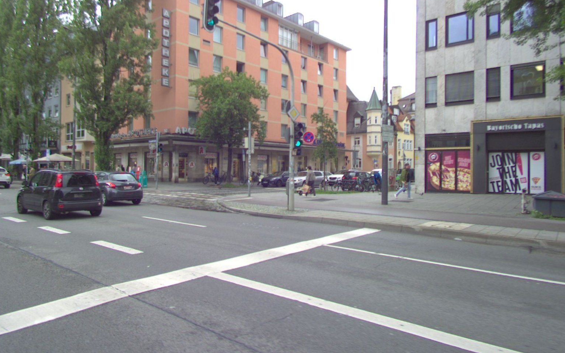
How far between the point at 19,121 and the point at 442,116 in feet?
137

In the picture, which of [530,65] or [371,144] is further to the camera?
[371,144]

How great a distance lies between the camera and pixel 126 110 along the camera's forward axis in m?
28.2

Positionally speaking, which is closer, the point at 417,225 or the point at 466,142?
the point at 417,225

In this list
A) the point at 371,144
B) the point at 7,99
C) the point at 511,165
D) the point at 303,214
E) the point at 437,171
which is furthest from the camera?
the point at 371,144

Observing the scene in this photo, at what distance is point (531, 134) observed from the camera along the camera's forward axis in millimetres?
19403

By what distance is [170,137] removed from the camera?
2979cm

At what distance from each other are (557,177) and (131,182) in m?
19.7

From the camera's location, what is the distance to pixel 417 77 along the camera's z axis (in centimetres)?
2255

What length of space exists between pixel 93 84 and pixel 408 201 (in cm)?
2456

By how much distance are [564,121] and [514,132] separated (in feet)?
6.64

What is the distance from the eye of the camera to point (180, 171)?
38.6 metres

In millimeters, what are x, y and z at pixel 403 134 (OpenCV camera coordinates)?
(21709, -7351, 68007)

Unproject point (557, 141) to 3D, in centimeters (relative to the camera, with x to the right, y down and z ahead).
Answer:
(1311, -167, 1861)

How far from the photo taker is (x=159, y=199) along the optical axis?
18.7 meters

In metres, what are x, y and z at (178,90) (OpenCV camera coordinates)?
(-9.41, -7.52, 32.21)

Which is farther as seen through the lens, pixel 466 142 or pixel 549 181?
pixel 466 142

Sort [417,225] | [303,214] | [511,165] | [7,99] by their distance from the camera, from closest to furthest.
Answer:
[417,225], [303,214], [511,165], [7,99]

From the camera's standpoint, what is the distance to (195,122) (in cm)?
3436

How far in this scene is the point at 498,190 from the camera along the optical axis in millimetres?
20604

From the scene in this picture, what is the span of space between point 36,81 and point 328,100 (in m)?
35.5

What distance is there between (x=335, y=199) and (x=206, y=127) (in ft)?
39.1

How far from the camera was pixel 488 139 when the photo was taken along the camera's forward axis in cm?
2046
